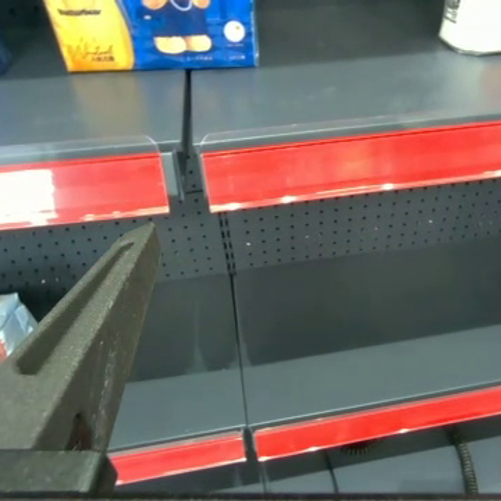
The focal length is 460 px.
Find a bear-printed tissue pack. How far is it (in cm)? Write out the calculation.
Position in the image: (116, 34)
Edges: (56, 35), (255, 35)
Span in the image = 255 - 56 = 199 px
True span ≈ 15.8 cm
Depth = focal length * true span / span in the image = 460 * 15.8 / 199 = 36.5 cm
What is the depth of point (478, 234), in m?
0.85
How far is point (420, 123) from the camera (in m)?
0.31
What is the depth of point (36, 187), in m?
0.28
